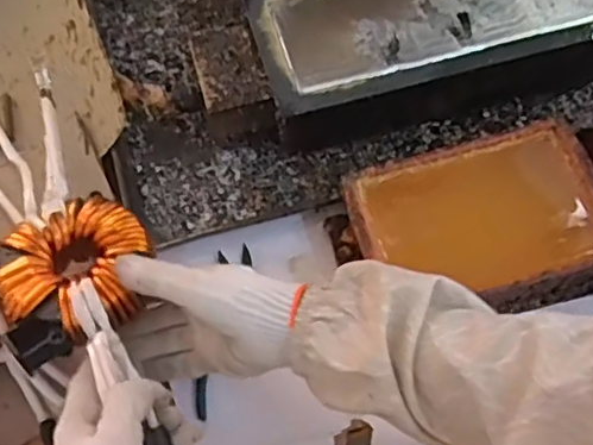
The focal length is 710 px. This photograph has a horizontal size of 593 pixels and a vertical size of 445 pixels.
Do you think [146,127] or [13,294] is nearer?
[13,294]

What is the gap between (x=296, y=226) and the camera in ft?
2.086

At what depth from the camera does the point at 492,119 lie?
2.209ft

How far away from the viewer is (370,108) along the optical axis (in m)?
0.661

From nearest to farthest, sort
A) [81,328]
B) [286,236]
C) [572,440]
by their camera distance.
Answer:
[572,440] < [81,328] < [286,236]

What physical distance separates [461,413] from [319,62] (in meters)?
0.327

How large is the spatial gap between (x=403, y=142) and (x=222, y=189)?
17.4 centimetres

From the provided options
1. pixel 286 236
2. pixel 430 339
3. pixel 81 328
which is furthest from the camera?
pixel 286 236

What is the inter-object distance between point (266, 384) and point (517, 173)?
0.272m

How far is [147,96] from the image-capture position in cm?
65.0

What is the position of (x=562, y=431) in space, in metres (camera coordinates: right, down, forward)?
(0.135, 0.106, 0.365)

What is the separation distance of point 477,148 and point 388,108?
97 millimetres

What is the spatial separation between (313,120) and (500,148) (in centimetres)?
17.1

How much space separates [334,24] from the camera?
0.631 meters

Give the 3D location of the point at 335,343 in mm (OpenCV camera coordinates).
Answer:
(24, 74, 436)

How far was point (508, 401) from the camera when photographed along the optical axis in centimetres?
38.8

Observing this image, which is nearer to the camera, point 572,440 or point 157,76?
point 572,440

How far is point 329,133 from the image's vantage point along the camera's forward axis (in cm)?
66.6

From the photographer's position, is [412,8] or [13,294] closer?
[13,294]

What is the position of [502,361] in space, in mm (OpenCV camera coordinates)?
(113, 76, 393)

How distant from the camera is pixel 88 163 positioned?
65.7 centimetres

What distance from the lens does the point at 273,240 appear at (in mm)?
630

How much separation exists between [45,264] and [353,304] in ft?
0.807
